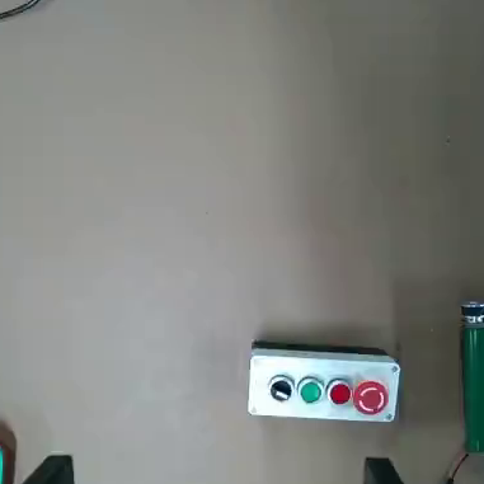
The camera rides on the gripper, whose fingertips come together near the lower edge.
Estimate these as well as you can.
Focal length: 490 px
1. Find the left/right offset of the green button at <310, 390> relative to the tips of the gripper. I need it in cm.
right by 7.1 cm
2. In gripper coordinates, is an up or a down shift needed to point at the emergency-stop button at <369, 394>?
down
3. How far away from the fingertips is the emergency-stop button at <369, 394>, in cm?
41.8 cm
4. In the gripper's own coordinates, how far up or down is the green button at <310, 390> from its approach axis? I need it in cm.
down by 9.5 cm
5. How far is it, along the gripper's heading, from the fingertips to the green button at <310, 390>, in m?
0.392 m
